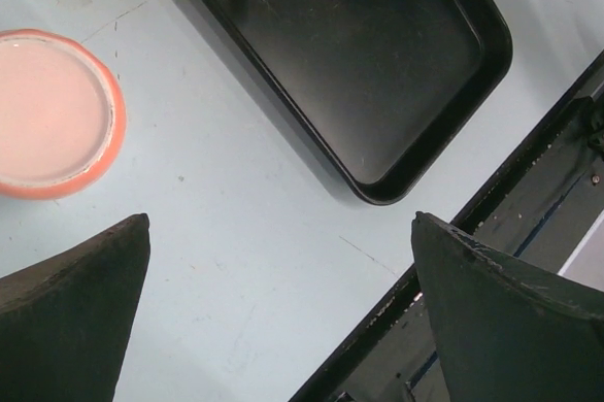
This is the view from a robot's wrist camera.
Holding the gripper still, which way must the peach mug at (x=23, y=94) be shifted, left or right as the camera sees it, to end up at the gripper?
right
If the two vertical halves of the frame changed places, would the peach mug be found to the left of the centre line?
no
